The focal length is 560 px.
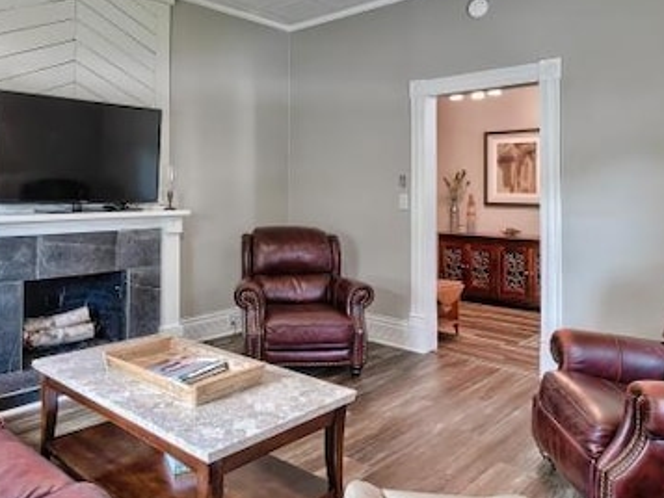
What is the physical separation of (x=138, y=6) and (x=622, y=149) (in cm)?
350

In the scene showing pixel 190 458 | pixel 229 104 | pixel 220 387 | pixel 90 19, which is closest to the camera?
pixel 190 458

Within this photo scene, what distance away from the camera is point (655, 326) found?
383 centimetres

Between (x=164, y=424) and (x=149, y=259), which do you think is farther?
(x=149, y=259)

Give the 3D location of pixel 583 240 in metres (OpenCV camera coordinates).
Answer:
(1.61, -0.08, 4.02)

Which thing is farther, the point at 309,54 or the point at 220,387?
the point at 309,54

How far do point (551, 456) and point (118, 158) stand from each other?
3108 mm

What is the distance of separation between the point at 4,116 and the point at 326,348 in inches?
102

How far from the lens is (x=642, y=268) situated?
3836 mm

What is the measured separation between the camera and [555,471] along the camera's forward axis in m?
2.95

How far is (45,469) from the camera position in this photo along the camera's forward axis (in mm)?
1663

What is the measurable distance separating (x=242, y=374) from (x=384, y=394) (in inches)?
67.4

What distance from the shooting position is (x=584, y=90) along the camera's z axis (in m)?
3.93

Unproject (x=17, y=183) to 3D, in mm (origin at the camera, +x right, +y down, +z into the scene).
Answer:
(-2007, -414, 3309)

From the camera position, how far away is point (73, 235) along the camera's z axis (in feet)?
11.9

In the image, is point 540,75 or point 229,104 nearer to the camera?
point 540,75

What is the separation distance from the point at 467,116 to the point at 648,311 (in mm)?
3897

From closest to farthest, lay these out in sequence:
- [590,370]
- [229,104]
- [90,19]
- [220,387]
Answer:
[220,387], [590,370], [90,19], [229,104]

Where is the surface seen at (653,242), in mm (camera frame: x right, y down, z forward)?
(1914, -62, 3786)

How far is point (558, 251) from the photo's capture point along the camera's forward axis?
13.5 feet

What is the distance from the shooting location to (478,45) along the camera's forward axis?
4.31m

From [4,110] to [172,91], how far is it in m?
1.48

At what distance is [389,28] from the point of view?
15.6 ft
